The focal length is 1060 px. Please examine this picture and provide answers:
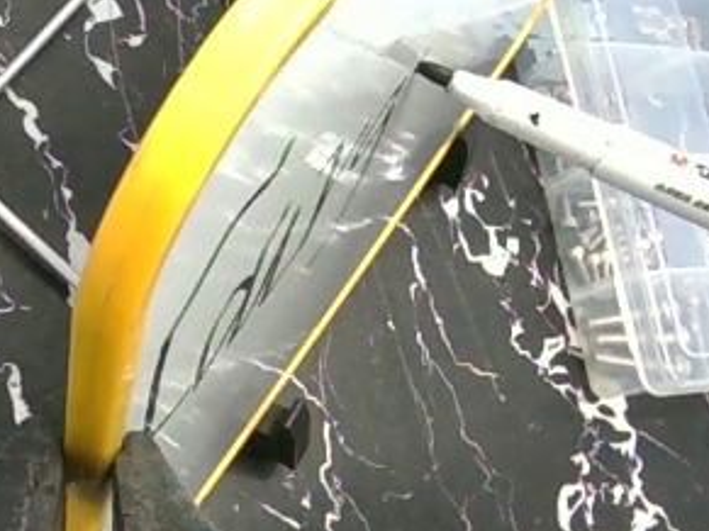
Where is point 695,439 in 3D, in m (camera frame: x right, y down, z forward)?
(0.148, 0.079, 0.516)

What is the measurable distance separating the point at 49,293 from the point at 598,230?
0.24m

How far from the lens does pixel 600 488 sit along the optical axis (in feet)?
1.56

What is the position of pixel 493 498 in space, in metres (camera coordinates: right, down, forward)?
(0.053, 0.094, 0.444)

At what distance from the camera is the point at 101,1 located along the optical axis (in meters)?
0.41

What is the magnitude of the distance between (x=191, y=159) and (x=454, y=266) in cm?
38.3

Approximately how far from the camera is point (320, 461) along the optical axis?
404mm

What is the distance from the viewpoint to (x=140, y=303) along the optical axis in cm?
9.7

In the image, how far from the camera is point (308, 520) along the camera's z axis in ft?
1.29

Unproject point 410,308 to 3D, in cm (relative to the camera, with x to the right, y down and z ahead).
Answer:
(2.0, 1.8, 44.8)

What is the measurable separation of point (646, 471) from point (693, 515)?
1.17 inches

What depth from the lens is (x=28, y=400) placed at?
13.60 inches

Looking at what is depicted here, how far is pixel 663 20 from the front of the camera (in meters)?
0.53

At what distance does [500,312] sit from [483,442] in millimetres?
58

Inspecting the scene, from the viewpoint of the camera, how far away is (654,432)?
50.3 centimetres

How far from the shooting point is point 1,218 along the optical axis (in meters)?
0.36
